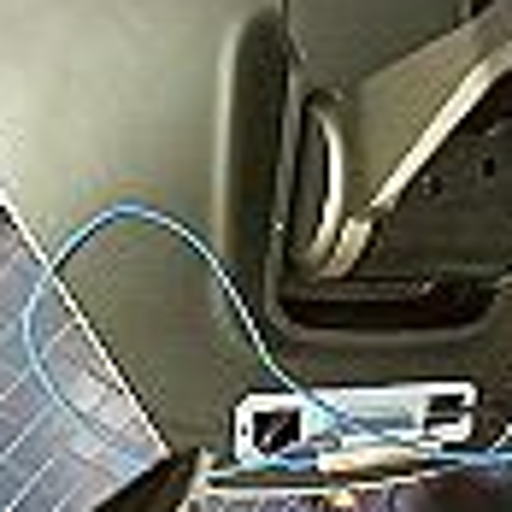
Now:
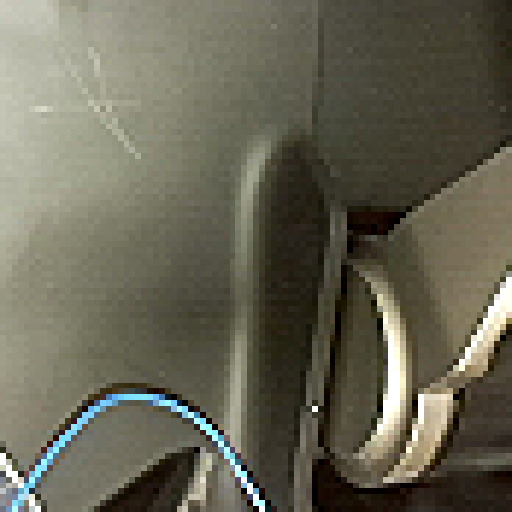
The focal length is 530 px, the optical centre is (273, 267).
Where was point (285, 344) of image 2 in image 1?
[257, 175]
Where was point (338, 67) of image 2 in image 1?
out of view
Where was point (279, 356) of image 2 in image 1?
[253, 186]
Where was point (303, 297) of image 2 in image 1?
[270, 135]
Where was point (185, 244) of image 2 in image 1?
[178, 96]
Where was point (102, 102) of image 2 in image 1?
out of view
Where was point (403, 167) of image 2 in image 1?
[361, 54]
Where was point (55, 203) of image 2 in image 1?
[78, 56]
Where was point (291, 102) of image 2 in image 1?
out of view
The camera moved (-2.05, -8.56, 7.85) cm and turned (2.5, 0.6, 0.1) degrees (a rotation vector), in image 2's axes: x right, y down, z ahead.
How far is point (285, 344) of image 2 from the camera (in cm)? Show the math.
In image 1: (257, 175)
Lens distortion: small
Without the rotation = (257, 175) rotated by (-2.5, -0.6, -0.1) degrees = (251, 199)
Disparity in y = 199 − 344 = -145 px
Pixels from centre = 199 − 267 = -68 px
Depth = (focal length × move down − pixels from centre × move ahead) ÷ disparity = (530 × (-8.56) − (-68) × 7.85) ÷ (-145) = (-4536.8 − (-533.8)) ÷ (-145) = -4003 ÷ (-145) = 27.6 cm
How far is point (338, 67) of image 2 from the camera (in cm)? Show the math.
In image 1: out of view, so can't triangulate
Depth ≈ 33.7 cm
